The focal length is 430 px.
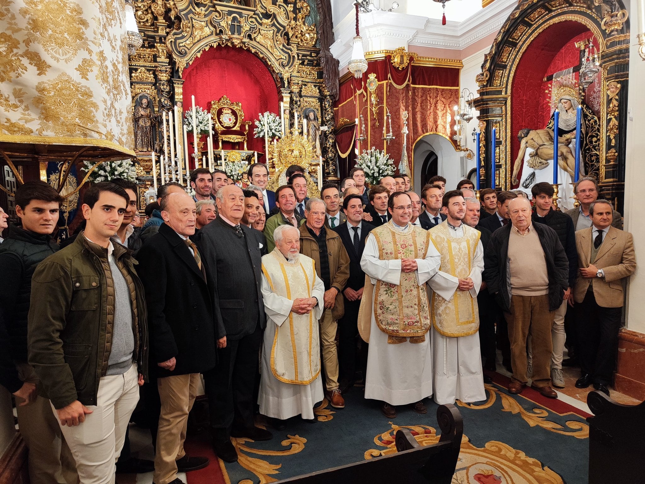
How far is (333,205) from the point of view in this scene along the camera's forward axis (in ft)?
15.4

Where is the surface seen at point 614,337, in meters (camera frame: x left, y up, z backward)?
(-2.73, -0.90, -3.99)

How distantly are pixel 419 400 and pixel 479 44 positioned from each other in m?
8.29

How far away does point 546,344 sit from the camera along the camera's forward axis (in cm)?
404

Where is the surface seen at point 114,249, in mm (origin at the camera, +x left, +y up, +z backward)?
(1116, -40, -2285)

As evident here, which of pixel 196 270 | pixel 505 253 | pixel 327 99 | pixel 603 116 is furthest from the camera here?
pixel 327 99

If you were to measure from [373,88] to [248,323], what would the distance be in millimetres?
7448

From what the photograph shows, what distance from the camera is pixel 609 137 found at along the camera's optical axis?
4.75 m

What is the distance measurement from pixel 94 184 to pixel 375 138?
8111 millimetres

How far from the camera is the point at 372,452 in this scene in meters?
3.09

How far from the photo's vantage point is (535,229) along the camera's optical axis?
4.04 m

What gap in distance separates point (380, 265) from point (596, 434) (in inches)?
78.5

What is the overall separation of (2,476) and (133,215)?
1799mm

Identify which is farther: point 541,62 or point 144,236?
point 541,62

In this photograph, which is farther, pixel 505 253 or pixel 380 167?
pixel 380 167

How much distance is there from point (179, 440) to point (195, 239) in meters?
1.37

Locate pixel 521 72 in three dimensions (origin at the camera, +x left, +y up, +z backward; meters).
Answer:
(-3.25, 2.76, -6.96)

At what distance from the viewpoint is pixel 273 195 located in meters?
5.60

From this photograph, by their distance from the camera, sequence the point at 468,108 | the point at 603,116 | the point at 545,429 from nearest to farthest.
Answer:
the point at 545,429 < the point at 603,116 < the point at 468,108

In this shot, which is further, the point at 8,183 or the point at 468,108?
the point at 468,108

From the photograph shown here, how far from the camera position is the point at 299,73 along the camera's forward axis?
36.2 ft

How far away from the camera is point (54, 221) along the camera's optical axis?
95.9 inches

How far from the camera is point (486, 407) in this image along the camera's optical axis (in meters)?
3.78
